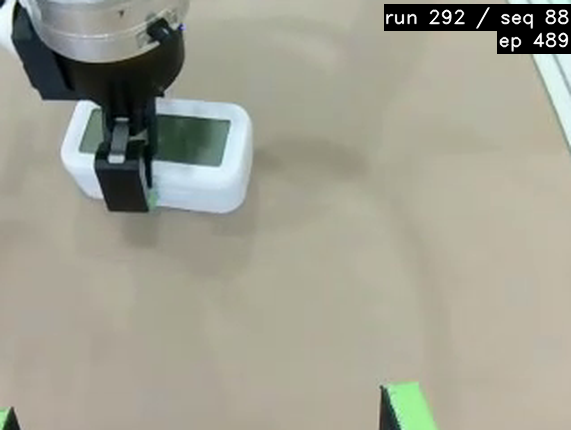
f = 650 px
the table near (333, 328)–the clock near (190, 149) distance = 16.1 cm
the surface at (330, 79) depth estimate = 53.5 cm
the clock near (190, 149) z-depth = 45.6 cm
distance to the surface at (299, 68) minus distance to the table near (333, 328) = 9.3 cm
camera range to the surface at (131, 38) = 30.2 cm
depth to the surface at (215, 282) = 46.3 cm
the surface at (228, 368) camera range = 43.6 cm
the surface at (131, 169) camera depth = 37.6 cm
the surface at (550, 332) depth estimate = 44.1 cm
